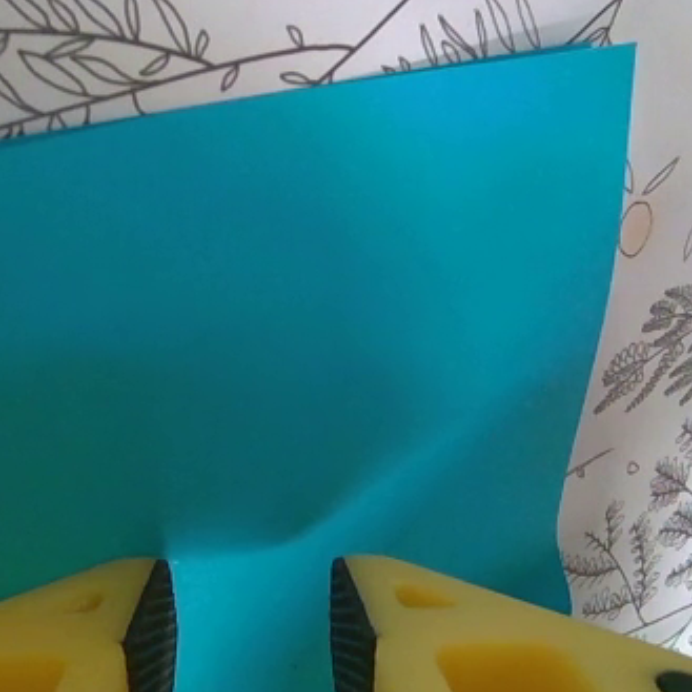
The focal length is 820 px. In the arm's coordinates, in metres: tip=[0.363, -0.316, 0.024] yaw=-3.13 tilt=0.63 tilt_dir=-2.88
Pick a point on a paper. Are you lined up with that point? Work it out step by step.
Paper: at (270, 333)
Going straight down, the gripper lands at: (223, 567)
Gap right in the picture: about 0.006 m
Gap up in the picture: about 0.029 m
Picture right, in the arm's axes = (cos(yaw), sin(yaw)) = (cos(-3.13), sin(-3.13)) = (-1.000, -0.012)
Picture up, in the arm's axes = (-sin(yaw), cos(yaw)) = (0.012, -1.000)
Move = gap right * picture right + gap up * picture up = 0.006 * (-1.000, -0.012) + 0.029 * (0.012, -1.000) = (-0.006, -0.029) m
Target = tip + move = (0.363, -0.316) + (-0.006, -0.029) = (0.357, -0.345) m
Distance to move = sqrt((-0.006)^2 + (-0.029)^2) = 0.030 m
Lined up (within 0.02 m)? 0.030 >= 0.02, so no
